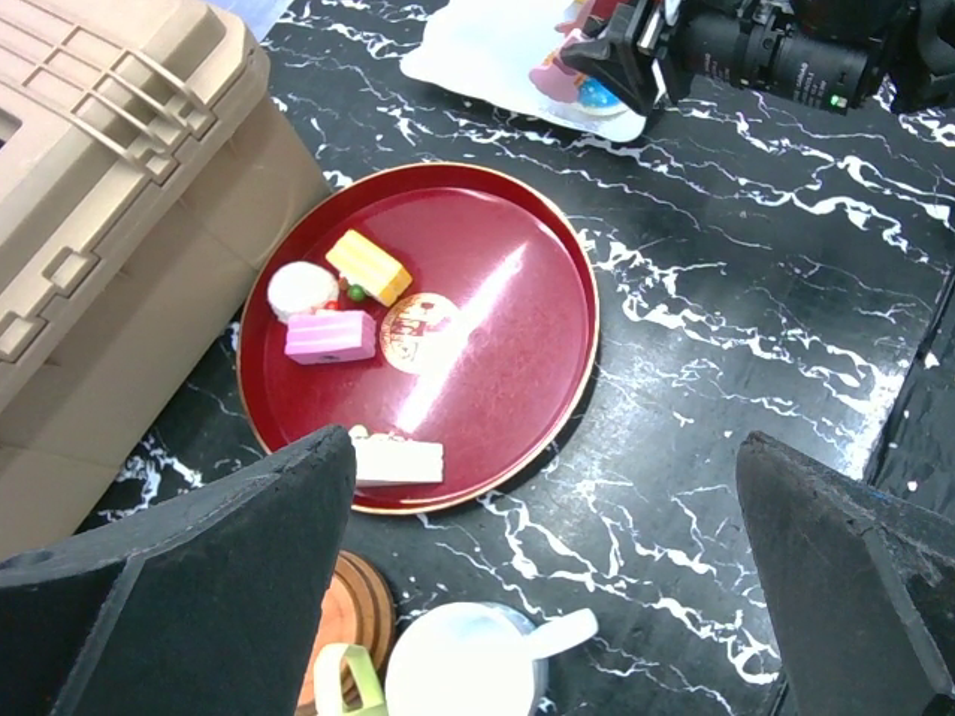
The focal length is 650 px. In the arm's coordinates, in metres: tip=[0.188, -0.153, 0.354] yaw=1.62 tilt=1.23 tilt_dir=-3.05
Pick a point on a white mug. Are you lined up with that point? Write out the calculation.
White mug: at (470, 652)
Going straight down, the gripper lands at: (603, 547)
Error right in the image ≈ -0.075 m
Error up in the image ≈ -0.065 m
Image right, in the arm's axes = (cos(yaw), sin(yaw)) = (cos(1.62), sin(1.62)) = (-0.049, 0.999)
Image up, in the arm's axes = (-sin(yaw), cos(yaw)) = (-0.999, -0.049)
Move = error right * image right + error up * image up = -0.075 * (-0.049, 0.999) + (-0.065) * (-0.999, -0.049) = (0.069, -0.072) m
Target = tip + move = (0.188, -0.153) + (0.069, -0.072) = (0.257, -0.225) m
Distance to move = sqrt(0.069^2 + (-0.072)^2) = 0.100 m
Lined up (within 0.02 m)? 0.100 >= 0.02, so no
